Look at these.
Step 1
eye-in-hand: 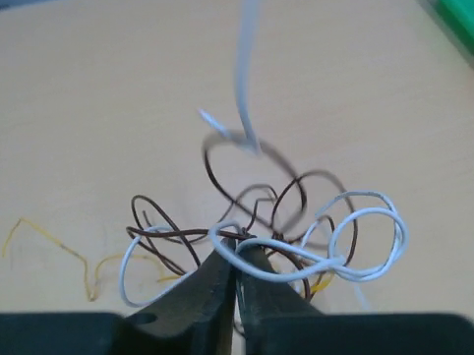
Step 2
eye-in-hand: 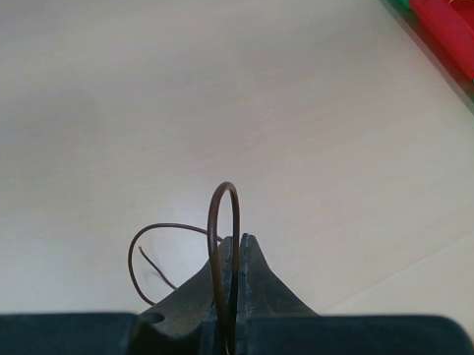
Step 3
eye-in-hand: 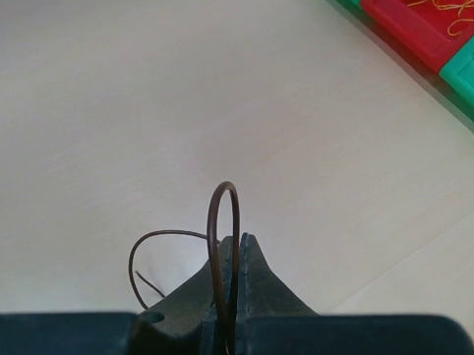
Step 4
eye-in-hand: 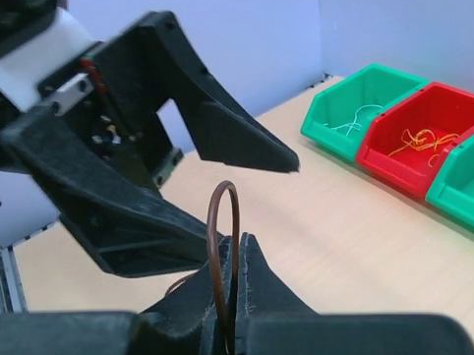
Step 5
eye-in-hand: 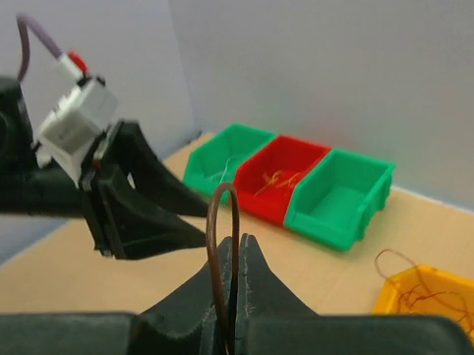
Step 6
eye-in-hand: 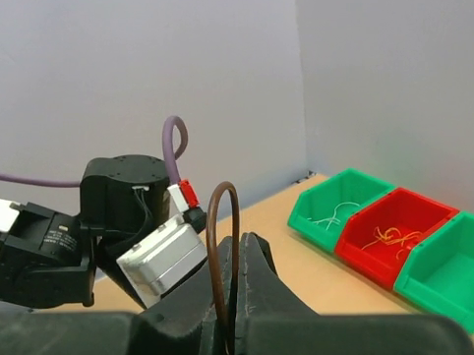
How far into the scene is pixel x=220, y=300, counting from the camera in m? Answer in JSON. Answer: {"value_m": 0.084}
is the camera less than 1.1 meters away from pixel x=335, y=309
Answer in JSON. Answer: {"value": true}
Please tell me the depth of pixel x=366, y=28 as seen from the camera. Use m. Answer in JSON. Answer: {"value_m": 0.708}
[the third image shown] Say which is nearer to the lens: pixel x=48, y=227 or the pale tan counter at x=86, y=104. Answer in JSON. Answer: {"value": "pixel x=48, y=227"}
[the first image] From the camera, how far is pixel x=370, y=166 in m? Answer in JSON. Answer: {"value_m": 0.323}
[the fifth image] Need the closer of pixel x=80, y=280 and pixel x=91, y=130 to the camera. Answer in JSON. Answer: {"value": "pixel x=91, y=130"}
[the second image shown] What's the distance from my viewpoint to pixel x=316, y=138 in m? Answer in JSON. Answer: {"value_m": 0.360}
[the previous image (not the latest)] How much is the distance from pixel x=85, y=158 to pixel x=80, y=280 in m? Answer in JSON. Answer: {"value_m": 0.415}
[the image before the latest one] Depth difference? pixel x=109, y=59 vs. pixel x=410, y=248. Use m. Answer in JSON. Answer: {"value_m": 0.198}
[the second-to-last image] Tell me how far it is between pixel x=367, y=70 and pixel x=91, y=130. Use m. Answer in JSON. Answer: {"value_m": 0.532}
